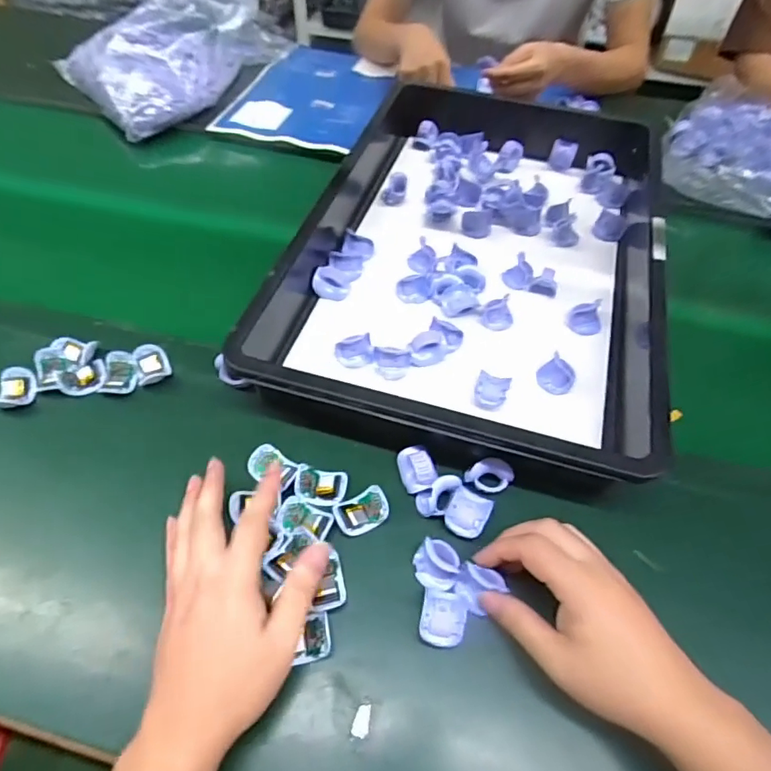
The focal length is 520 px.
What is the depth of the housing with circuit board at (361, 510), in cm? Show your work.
Edges: (338, 526), (387, 498)
Real span ≈ 4.6 cm
Span in pixels = √((387 - 338)² + (526 - 498)²) = 56 px
Distance from the camera = focal length × real span / span in pixels = 520 × 4.6 / 56 = 42.7 cm
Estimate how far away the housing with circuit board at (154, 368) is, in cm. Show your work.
Edges: (148, 344), (155, 384)
Real span ≈ 4.0 cm
Span in pixels = √((155 - 148)² + (384 - 344)²) = 41 px
Distance from the camera = focal length × real span / span in pixels = 520 × 4.0 / 41 = 50.7 cm
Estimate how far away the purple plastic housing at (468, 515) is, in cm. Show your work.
Edges: (477, 494), (456, 535)
Real span ≈ 3.8 cm
Span in pixels = √((477 - 456)² + (535 - 494)²) = 46 px
Distance from the camera = focal length × real span / span in pixels = 520 × 3.8 / 46 = 43.0 cm
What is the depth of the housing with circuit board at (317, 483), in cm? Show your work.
Edges: (294, 482), (346, 490)
Real span ≈ 4.5 cm
Span in pixels = √((346 - 294)² + (490 - 482)²) = 53 px
Distance from the camera = focal length × real span / span in pixels = 520 × 4.5 / 53 = 44.2 cm
